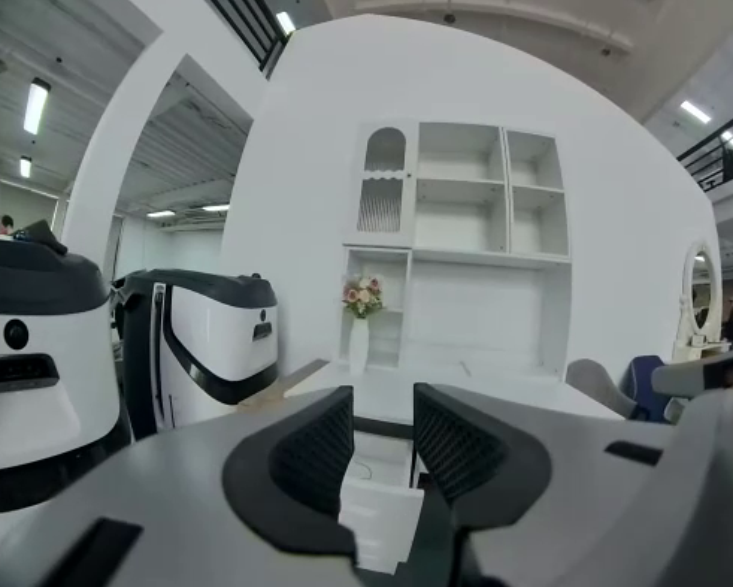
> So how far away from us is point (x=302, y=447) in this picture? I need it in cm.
Maybe 7.5 centimetres.
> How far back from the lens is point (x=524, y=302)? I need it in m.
Maybe 0.986 metres.
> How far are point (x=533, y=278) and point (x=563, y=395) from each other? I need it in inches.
roughly 23.7 inches
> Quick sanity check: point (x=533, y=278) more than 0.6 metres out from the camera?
Yes.
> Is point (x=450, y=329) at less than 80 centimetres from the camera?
No.
